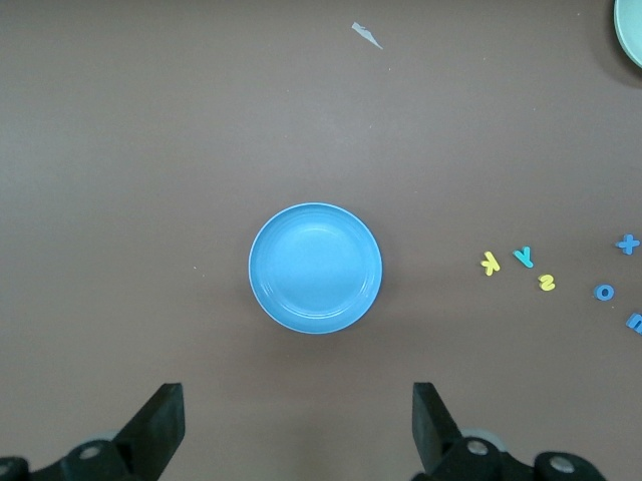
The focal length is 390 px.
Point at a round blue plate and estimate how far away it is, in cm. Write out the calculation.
Pixel: (315, 256)
Edges: (249, 268), (381, 268)
Size in pixels = 381 − 249 = 132 px
True size ≈ 19.6 cm
Depth = focal length × true size / size in pixels = 390 × 19.6 / 132 = 57.9 cm
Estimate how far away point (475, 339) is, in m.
0.602
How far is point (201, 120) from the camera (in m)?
0.578
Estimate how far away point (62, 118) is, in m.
0.586
